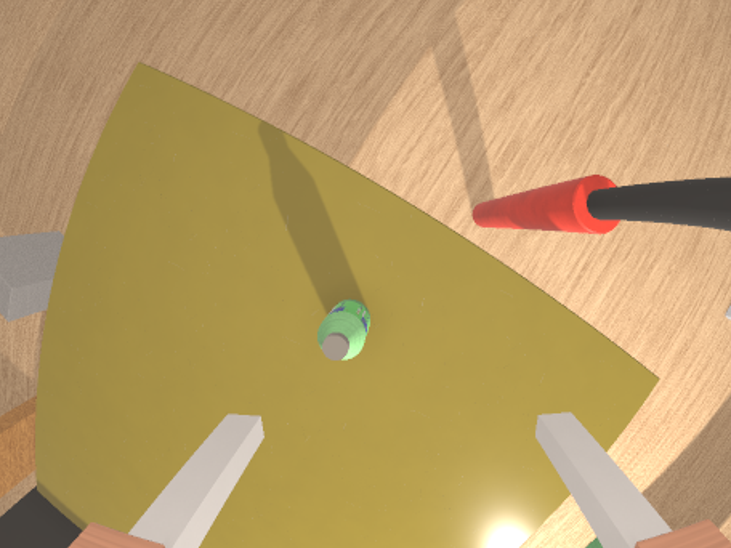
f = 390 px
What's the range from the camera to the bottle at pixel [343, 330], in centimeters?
44.5 centimeters
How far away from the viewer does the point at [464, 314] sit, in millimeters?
546 millimeters
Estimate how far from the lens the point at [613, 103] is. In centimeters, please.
119.0 centimeters
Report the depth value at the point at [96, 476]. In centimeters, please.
67.1 centimeters
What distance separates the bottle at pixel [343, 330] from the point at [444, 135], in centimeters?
104.6 centimeters
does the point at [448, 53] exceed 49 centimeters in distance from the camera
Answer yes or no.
yes
